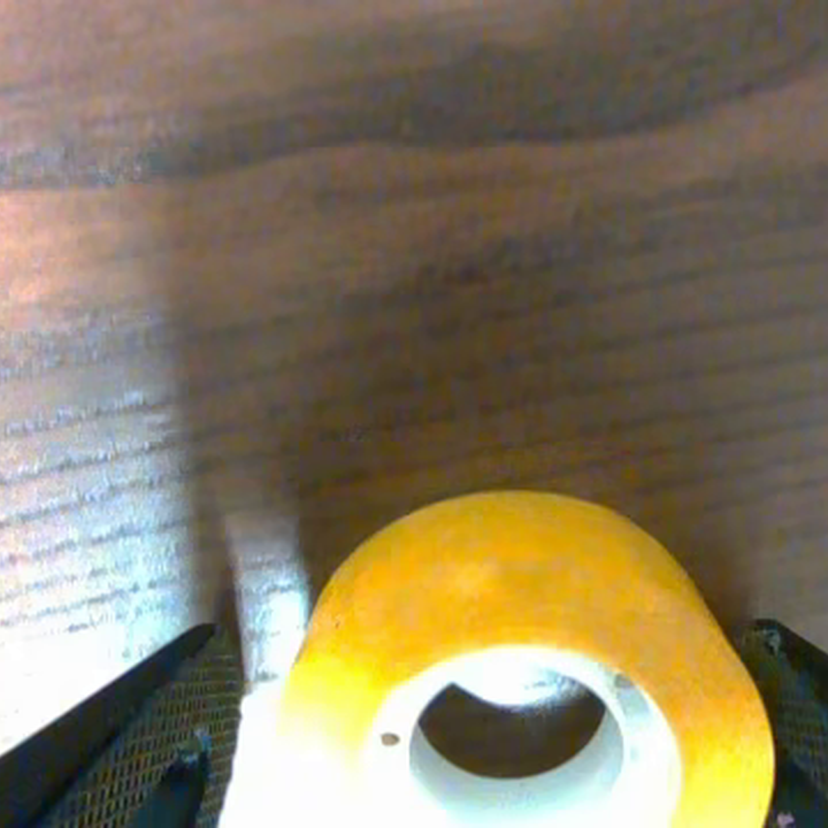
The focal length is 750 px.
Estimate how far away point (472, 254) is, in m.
0.086
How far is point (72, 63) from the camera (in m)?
0.080
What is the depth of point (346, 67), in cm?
8.1
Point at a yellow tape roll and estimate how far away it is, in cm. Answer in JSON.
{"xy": [520, 576], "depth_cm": 7.6}
